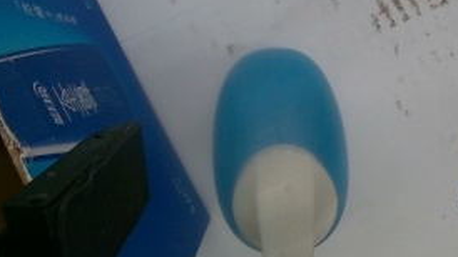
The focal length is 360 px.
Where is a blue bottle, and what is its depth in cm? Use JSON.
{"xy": [281, 167], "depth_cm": 11.0}
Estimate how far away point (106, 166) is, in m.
0.076
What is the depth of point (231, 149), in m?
0.129
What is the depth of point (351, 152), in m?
0.305
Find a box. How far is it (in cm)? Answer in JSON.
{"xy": [24, 80], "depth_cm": 15.4}
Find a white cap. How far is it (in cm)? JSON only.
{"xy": [286, 202], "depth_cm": 10.5}
